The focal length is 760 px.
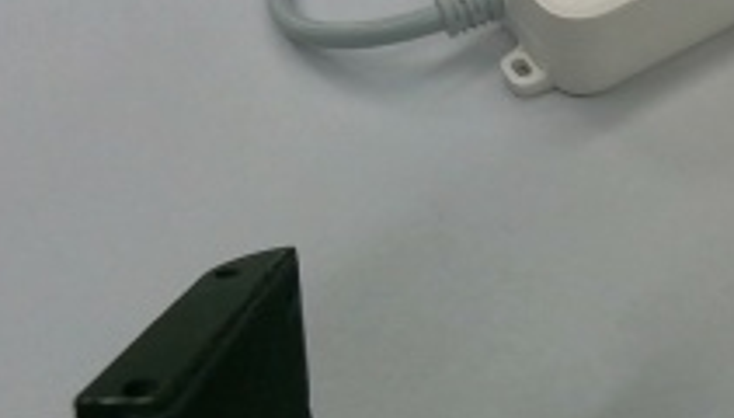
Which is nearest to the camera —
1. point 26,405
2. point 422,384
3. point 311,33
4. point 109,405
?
point 109,405

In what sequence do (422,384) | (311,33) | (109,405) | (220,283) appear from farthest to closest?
1. (311,33)
2. (422,384)
3. (220,283)
4. (109,405)

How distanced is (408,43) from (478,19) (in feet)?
0.091

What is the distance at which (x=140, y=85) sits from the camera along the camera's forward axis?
0.242 m

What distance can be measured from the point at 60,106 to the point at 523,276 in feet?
0.503

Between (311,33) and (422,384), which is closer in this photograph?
(422,384)

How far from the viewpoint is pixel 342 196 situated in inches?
7.72

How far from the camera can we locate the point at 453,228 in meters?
0.181

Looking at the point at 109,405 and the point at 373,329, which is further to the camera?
the point at 373,329

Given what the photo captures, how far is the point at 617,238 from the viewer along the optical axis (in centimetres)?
16.6

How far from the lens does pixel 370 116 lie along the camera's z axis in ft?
0.685

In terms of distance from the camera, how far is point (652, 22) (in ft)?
0.575

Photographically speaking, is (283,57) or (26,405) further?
(283,57)

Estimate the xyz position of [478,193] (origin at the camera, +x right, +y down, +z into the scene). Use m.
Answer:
(0.028, -0.004, 0.185)

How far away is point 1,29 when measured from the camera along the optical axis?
0.275 metres

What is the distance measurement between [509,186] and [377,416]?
6.3 cm

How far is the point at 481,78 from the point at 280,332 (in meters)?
0.131

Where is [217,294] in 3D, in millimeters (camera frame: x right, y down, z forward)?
(-16, 10, 89)

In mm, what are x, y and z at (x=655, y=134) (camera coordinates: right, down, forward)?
(71, -19, 179)

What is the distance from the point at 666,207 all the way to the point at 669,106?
31 millimetres

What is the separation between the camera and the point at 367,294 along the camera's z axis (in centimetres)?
17.8

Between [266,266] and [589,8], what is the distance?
0.112 metres

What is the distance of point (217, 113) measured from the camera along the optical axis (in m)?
0.226
